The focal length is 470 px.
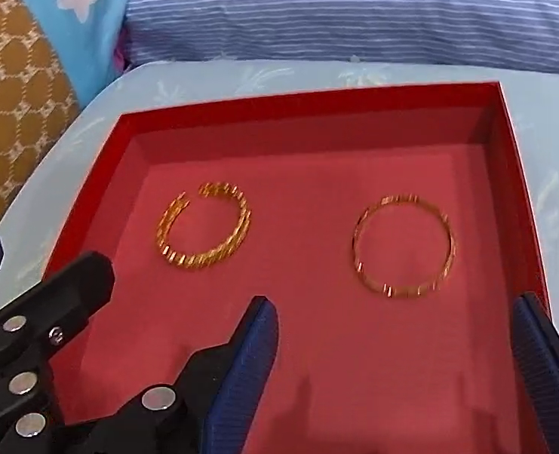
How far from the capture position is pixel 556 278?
0.201 meters

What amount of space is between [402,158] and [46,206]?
275 millimetres

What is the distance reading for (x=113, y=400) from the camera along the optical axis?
232mm

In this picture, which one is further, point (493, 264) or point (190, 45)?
point (190, 45)

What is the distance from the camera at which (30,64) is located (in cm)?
35.8

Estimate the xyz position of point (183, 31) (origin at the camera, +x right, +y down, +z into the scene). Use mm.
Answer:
(-106, -194, 443)

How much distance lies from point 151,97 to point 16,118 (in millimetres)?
128

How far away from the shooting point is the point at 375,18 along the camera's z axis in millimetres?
355

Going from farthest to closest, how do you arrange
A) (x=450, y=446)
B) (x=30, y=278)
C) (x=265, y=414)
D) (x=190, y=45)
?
(x=190, y=45), (x=30, y=278), (x=265, y=414), (x=450, y=446)

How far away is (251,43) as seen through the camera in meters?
0.421

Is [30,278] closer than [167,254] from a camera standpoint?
No

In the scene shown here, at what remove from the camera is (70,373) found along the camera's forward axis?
0.240 m

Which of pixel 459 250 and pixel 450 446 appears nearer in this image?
pixel 450 446

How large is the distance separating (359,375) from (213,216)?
0.437ft

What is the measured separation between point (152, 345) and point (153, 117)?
0.143 metres

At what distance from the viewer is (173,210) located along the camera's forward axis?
11.60 inches

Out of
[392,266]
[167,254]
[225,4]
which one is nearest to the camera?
[392,266]

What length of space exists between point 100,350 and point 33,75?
0.256 metres

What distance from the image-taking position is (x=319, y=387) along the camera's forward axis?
0.208 m

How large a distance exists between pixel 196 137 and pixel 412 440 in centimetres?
22.0

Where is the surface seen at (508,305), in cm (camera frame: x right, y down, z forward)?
(10.7, 3.9, 20.0)

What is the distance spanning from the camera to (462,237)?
0.754 ft

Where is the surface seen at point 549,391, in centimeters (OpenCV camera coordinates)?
(5.1, 3.4, 7.8)
